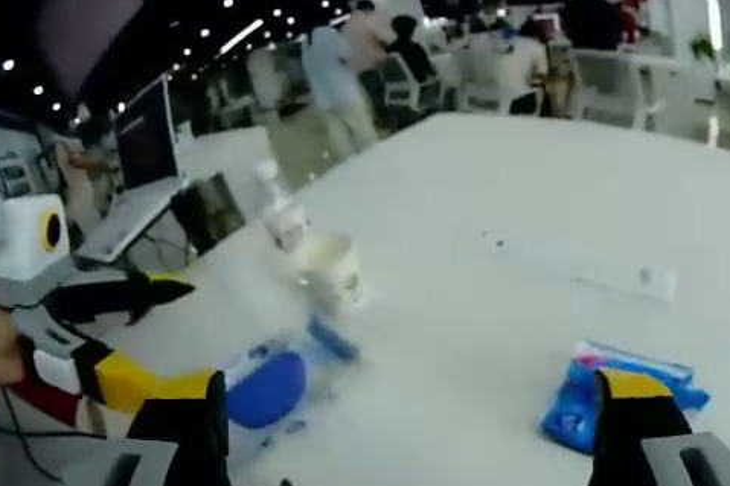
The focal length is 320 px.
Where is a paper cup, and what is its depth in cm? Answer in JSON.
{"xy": [326, 259], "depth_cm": 35.6}
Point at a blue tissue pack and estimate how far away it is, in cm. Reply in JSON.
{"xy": [570, 422], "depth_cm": 19.5}
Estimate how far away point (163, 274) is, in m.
0.23
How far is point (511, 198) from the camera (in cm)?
50.5
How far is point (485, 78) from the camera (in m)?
2.15
